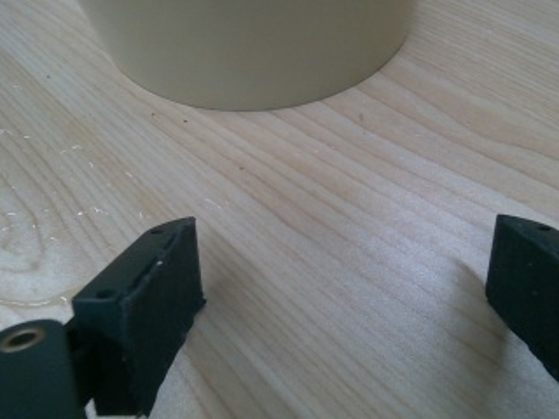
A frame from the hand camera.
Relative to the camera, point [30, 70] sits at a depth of 0.155 m.
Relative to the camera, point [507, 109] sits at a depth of 0.129 m.
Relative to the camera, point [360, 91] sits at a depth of 0.137 m.
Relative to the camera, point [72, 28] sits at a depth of 0.166 m.
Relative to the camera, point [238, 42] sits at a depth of 0.111 m.
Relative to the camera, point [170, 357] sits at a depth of 0.072 m.
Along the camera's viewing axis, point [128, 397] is 0.060 m out.
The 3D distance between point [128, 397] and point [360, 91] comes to 0.118 m.
